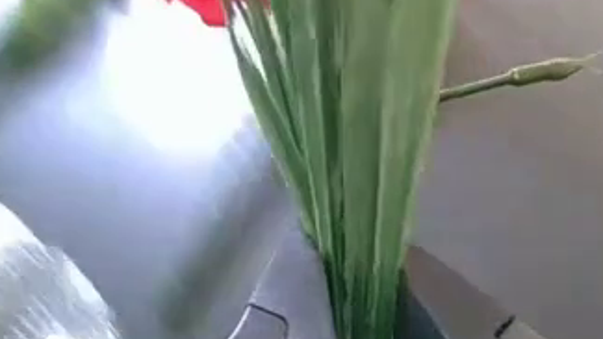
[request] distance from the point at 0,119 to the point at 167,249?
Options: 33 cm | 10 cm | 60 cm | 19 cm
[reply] 19 cm
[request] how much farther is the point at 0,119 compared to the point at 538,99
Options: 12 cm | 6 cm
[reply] 12 cm
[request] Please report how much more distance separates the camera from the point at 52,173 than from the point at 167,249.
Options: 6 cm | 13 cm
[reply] 6 cm
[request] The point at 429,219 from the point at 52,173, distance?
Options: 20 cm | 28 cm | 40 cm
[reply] 20 cm
